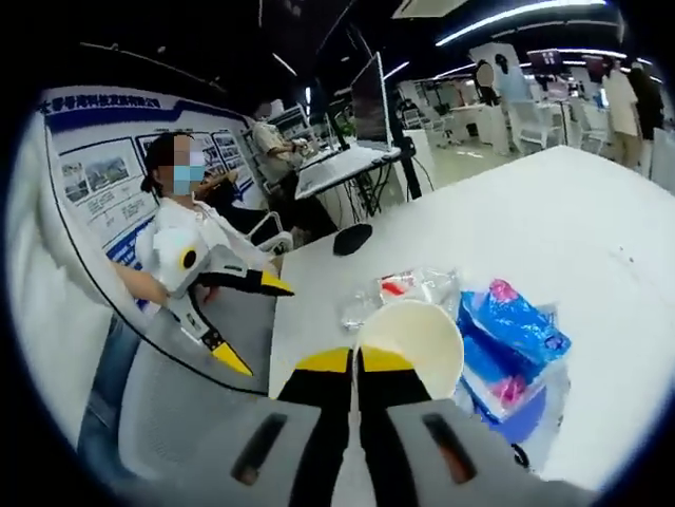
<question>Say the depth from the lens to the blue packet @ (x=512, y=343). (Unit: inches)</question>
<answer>5.7 in</answer>
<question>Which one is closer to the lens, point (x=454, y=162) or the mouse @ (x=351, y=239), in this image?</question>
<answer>the mouse @ (x=351, y=239)</answer>
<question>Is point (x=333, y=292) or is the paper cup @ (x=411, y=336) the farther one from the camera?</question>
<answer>point (x=333, y=292)</answer>
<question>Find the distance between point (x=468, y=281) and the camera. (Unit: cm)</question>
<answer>28.6 cm</answer>
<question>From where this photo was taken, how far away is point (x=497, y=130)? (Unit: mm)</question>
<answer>2533 mm</answer>
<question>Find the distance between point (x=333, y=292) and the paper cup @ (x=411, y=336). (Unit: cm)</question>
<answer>27.2 cm</answer>
